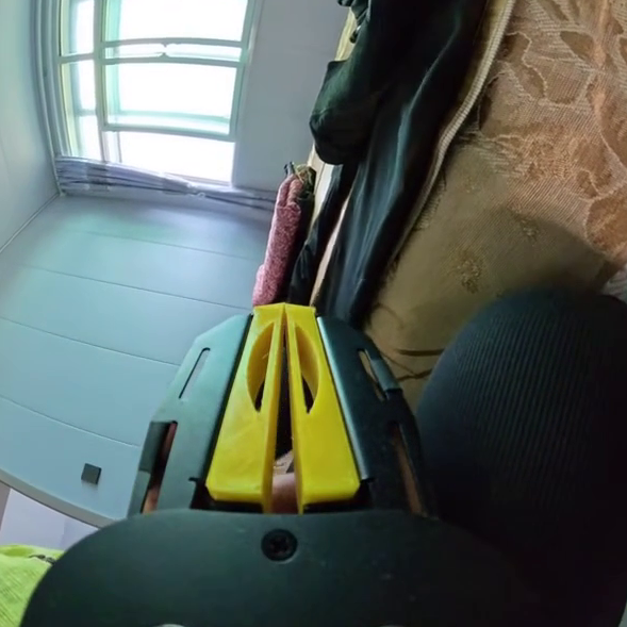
between the point at (182, 280) and the point at (124, 194) which is further from camera
a) the point at (182, 280)
b) the point at (124, 194)
b

How far is it from the point at (488, 238) over to the point at (124, 194)?
a) 3.24 m
b) 1.52 m
c) 6.93 m
a

What distance separates the point at (488, 238) from the camera?
a) 0.28 m
b) 0.19 m
c) 0.13 m
b

Depth reading at the point at (64, 374)?
a) 2.50 m
b) 1.42 m
b

Taking 4 m as the threshold, is the point at (73, 236) beyond it from the camera?
a) No
b) Yes
a

How far into the scene is the point at (134, 271), counting from the camera?
a) 2.04 m
b) 0.88 m
c) 3.10 m
d) 1.34 m
a

What depth would a depth sensor at the camera report for the point at (26, 276)?
a) 4.35 m
b) 1.72 m
c) 6.91 m
d) 2.73 m
b

